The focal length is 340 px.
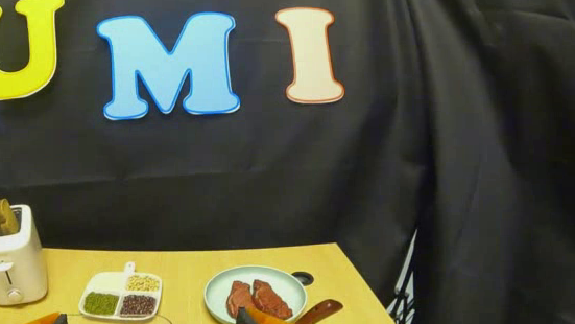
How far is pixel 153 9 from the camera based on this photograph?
717 millimetres

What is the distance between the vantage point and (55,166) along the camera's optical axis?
2.226 feet

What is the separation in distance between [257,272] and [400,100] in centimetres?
67.0

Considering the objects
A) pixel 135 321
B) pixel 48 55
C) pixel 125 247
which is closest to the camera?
pixel 135 321

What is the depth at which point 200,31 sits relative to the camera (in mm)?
774

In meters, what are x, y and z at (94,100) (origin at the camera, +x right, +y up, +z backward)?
(-0.446, 0.174, -0.694)

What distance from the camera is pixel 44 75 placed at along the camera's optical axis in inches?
24.36

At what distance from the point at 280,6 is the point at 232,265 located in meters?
0.758

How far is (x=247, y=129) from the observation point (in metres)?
0.854

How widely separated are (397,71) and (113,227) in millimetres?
964

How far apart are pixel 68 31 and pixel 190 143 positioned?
447 millimetres

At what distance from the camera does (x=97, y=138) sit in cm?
71.4

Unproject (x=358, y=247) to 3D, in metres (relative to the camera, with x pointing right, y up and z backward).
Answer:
(0.231, -0.277, -0.987)

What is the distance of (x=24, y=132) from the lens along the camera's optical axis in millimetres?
628

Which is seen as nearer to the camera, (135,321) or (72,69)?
(135,321)

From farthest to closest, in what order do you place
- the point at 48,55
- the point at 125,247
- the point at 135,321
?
the point at 125,247 → the point at 48,55 → the point at 135,321

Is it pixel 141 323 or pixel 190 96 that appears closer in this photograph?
pixel 141 323

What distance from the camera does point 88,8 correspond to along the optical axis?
0.643 m

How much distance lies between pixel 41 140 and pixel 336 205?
32.35 inches

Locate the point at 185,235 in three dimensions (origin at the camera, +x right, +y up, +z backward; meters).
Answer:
(-0.264, -0.224, -0.847)

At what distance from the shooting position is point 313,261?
0.785m

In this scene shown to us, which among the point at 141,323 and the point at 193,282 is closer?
the point at 141,323

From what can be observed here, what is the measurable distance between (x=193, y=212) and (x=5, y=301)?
0.525 m
